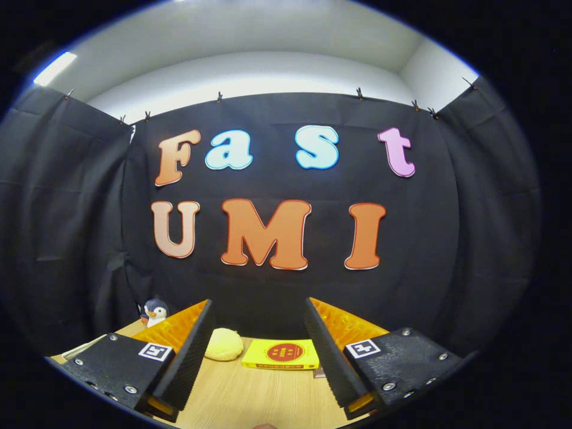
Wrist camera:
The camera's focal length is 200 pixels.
Is the spot at pixel (354, 210) farther from the camera than the spot at pixel (223, 367)? Answer in JSON. -> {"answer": true}
What's the camera depth reading for the spot at pixel (294, 272), in centimetres? Answer in JSON. -> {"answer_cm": 74.0}
So how far is the spot at pixel (294, 272) from the spot at pixel (354, 210), in centimetres? Answer in JSON. -> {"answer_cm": 36.7}
Please estimate how far the spot at pixel (266, 305) lies from the spot at pixel (287, 342). (in centimetres) Answer in JSON. -> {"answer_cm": 21.5}
